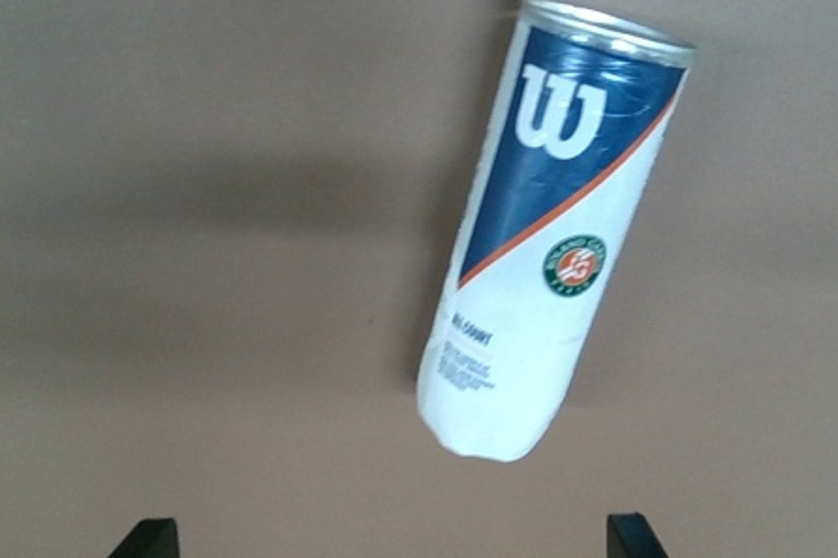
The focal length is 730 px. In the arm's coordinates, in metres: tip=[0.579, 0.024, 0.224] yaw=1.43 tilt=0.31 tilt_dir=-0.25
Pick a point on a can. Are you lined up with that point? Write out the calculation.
Can: at (590, 79)
Spot straight below the gripper: (430, 196)
Offset right in the image ≈ 0.065 m
Offset up in the image ≈ 0.070 m
Image right, in the arm's axes = (cos(yaw), sin(yaw)) = (cos(1.43), sin(1.43)) = (0.140, 0.990)
Image up, in the arm's axes = (-sin(yaw), cos(yaw)) = (-0.990, 0.140)
Move = offset right × image right + offset up × image up = 0.065 × (0.140, 0.990) + 0.070 × (-0.990, 0.140) = (-0.060, 0.074) m
Target = tip + move = (0.579, 0.024) + (-0.060, 0.074) = (0.519, 0.098) m
Distance to move = √((-0.060)² + 0.074²) = 0.095 m
Lined up (within 0.02 m)? 0.095 ≥ 0.02, so no
